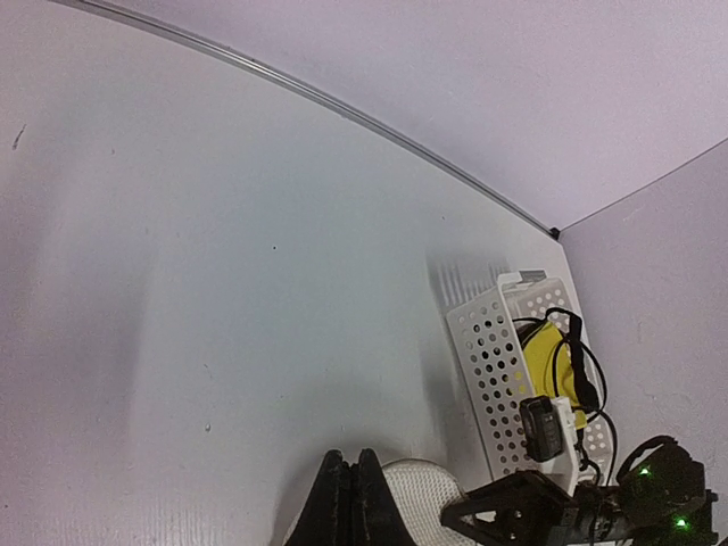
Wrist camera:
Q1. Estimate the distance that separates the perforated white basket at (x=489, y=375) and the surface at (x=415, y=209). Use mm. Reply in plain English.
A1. A straight line from the perforated white basket at (x=489, y=375) to the surface at (x=415, y=209) would be 220 mm long.

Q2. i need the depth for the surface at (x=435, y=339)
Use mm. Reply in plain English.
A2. Judging by eye, the surface at (x=435, y=339) is 403 mm from the camera.

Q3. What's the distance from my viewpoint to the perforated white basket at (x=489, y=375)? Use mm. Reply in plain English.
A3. Looking through the camera, the perforated white basket at (x=489, y=375) is about 373 mm away.

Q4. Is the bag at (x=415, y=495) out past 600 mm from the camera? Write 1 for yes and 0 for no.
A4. 0

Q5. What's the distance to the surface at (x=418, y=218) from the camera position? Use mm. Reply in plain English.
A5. The depth of the surface at (x=418, y=218) is 474 mm.

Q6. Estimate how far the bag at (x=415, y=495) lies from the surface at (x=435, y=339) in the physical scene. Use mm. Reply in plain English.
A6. The surface at (x=435, y=339) and the bag at (x=415, y=495) are 175 mm apart.

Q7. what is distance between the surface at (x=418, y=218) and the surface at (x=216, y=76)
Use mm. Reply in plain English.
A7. Between the surface at (x=418, y=218) and the surface at (x=216, y=76), the distance is 288 mm.

